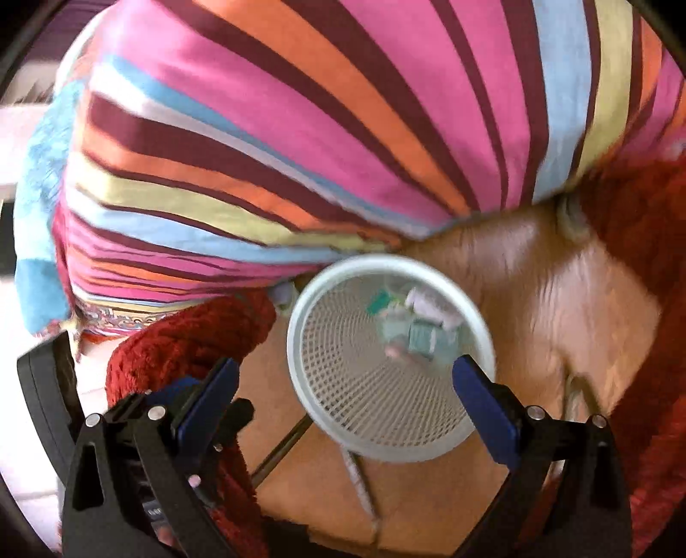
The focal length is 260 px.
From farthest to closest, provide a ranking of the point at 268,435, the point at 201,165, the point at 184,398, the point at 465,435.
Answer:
the point at 268,435, the point at 465,435, the point at 201,165, the point at 184,398

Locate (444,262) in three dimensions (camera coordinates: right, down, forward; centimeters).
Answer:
(16.9, -3.6, 43.8)

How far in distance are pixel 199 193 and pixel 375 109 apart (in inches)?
4.32

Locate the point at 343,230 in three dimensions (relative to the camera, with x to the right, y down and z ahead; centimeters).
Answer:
(-0.4, -4.8, 23.8)

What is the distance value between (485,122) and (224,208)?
165 millimetres

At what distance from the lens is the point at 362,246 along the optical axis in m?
0.31

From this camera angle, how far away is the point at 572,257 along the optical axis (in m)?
0.32

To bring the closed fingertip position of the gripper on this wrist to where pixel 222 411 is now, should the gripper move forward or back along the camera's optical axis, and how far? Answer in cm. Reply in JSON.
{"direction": "back", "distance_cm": 4.4}

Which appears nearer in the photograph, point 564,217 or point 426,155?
point 426,155

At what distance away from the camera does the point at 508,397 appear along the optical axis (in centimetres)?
7.1

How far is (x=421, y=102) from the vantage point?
0.301 ft

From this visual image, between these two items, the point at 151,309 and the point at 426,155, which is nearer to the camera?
the point at 426,155

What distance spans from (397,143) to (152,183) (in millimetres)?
135

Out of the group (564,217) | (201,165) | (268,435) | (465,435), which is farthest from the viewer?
(268,435)

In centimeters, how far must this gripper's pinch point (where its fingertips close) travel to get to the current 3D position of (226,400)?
6.4

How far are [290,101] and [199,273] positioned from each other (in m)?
0.23

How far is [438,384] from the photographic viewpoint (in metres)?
0.37

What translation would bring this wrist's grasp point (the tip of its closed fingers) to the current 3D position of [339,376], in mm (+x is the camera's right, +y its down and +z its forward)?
(-14, 103, 250)

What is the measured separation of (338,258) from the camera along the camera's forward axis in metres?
0.33

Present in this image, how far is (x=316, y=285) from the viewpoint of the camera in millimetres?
299

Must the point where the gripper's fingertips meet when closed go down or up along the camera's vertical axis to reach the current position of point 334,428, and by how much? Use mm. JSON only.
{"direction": "down", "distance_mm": 155}

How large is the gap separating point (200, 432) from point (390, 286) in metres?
0.36

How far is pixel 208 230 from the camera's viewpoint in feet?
0.58

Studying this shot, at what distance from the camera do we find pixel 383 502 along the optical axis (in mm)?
536

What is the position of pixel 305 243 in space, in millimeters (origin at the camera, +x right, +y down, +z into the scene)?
(-40, -38, 244)

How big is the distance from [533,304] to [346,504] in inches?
29.70

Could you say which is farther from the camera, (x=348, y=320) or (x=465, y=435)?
(x=348, y=320)
